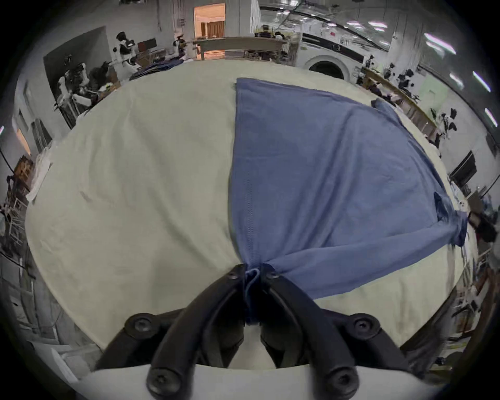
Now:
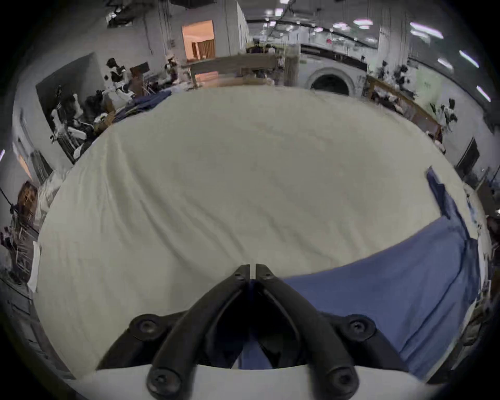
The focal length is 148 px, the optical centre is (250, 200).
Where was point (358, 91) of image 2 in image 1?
[353, 79]
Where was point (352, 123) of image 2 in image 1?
[329, 87]
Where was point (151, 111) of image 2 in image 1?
[168, 71]
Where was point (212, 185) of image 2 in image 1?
[220, 93]
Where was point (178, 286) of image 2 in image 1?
[191, 122]
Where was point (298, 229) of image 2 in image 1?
[270, 108]
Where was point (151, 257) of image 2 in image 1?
[175, 116]
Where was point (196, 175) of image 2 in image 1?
[210, 90]
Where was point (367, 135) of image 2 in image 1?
[339, 94]
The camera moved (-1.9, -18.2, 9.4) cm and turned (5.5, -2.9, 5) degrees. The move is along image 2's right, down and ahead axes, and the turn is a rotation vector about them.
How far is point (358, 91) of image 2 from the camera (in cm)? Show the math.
Same point in image 1: (353, 79)
Lens distortion: too large to triangulate
Estimated depth ≈ 77.6 cm
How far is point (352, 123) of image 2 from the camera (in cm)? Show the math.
Same point in image 1: (329, 87)
Lens distortion: too large to triangulate
Estimated depth ≈ 32.9 cm
